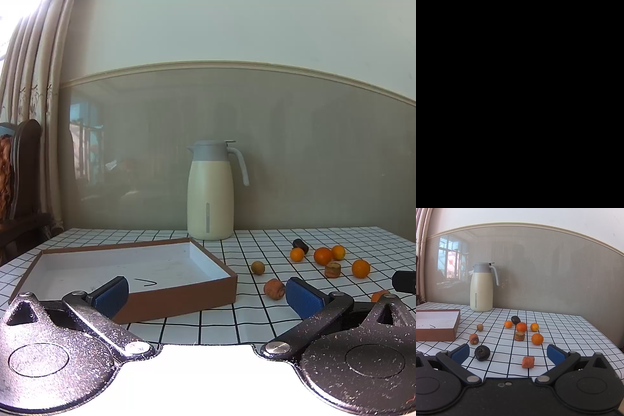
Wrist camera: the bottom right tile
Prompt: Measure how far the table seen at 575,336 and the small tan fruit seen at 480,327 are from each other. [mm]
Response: 383 mm

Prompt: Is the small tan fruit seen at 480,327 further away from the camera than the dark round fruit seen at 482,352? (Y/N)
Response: Y

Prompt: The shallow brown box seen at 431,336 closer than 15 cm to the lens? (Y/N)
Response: N

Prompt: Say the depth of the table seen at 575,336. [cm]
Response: 45.4 cm

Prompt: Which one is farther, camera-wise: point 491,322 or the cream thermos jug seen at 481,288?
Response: The cream thermos jug seen at 481,288

